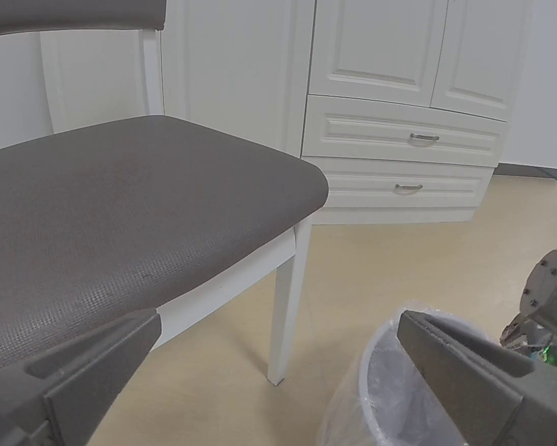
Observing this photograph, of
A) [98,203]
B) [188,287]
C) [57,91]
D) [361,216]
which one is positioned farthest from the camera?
[361,216]

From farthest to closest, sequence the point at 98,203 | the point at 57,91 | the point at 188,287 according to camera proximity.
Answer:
the point at 57,91 → the point at 98,203 → the point at 188,287

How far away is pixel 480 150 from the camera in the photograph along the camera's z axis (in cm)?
79.6

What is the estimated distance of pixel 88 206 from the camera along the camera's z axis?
0.540 ft

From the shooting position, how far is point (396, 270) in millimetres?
766

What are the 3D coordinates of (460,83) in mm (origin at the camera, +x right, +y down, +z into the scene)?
(582, -424, 661)

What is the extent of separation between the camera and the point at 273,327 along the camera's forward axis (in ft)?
1.252

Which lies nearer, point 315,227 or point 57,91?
point 57,91

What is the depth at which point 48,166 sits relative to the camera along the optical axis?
0.211 meters

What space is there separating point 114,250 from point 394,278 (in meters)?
0.757

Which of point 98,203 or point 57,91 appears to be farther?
point 57,91

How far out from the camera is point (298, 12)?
53.7 centimetres

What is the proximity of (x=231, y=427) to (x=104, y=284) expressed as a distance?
1.439ft

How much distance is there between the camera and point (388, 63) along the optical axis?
62.6cm

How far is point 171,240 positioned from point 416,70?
0.813m

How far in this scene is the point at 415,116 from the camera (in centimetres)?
71.3

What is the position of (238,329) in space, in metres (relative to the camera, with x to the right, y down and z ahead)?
(-0.089, 0.241, 0.578)

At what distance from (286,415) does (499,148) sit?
109.8 cm

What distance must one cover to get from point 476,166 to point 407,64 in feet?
1.624

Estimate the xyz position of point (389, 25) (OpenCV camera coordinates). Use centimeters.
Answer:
(30.8, -52.6, 56.4)

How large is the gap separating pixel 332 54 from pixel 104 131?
0.583 m

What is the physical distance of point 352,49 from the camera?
23.60 inches

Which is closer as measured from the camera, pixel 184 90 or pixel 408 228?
pixel 184 90
